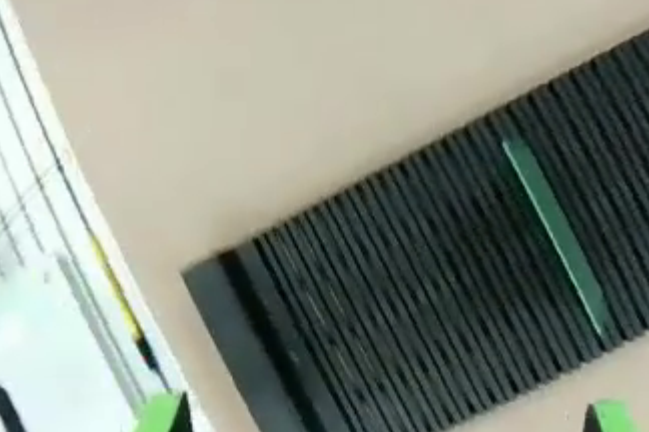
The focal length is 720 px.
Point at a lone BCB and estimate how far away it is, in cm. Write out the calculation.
Location: (557, 241)
Opposite edges: (511, 136), (610, 334)
Size in pixels = sqrt((610 - 511)^2 + (334 - 136)^2) = 221 px
Actual size: about 14.5 cm
Depth = focal length * actual size / size in pixels = 720 * 14.5 / 221 = 47.2 cm
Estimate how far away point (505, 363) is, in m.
0.458
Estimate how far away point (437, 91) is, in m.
0.486
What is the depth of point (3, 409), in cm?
52.0
